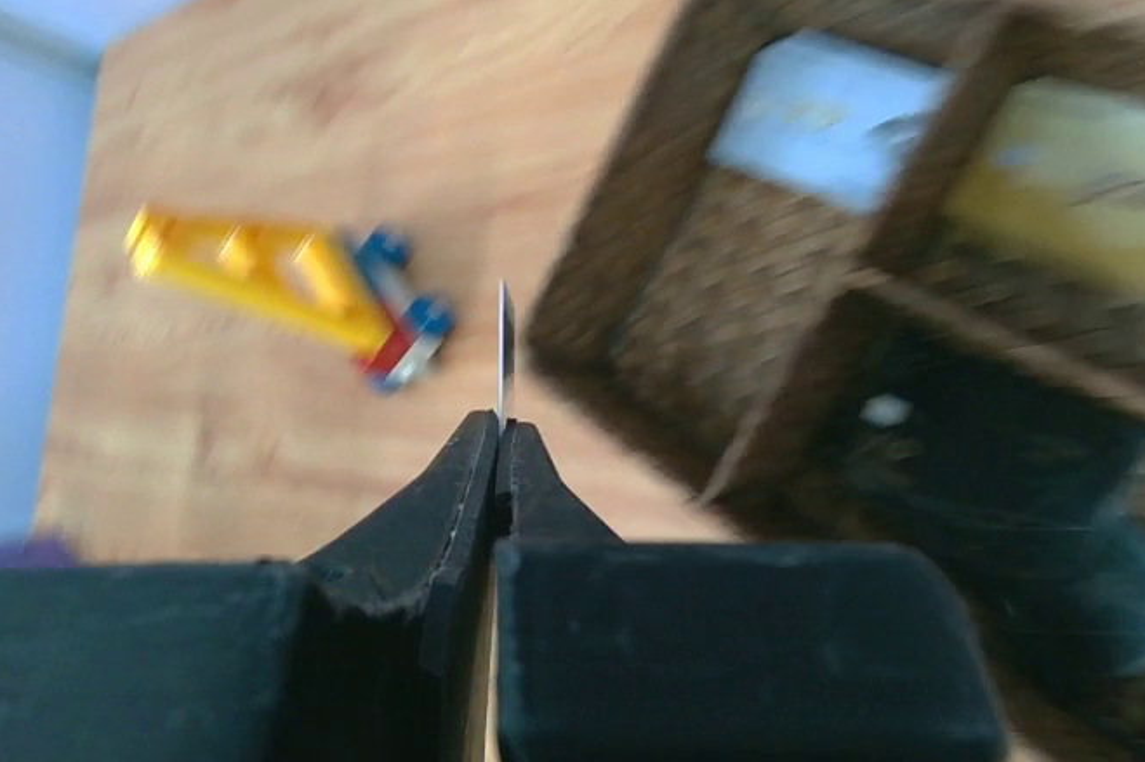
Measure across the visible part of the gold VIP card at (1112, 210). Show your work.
Physical size ~ 6.1 cm
Endpoints: (1095, 281), (1140, 103)
Apparent size = sqrt((1140 - 1095)**2 + (281 - 103)**2) = 184 px
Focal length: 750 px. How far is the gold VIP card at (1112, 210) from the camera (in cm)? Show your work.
Distance = focal length * physical size / apparent size = 750 * 6.1 / 184 = 24.9 cm
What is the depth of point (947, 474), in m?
0.272
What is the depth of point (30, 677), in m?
0.031
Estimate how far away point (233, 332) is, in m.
0.594
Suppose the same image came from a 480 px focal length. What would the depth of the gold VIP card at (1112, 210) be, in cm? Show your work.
Distance = focal length * physical size / apparent size = 480 * 6.1 / 184 = 15.9 cm
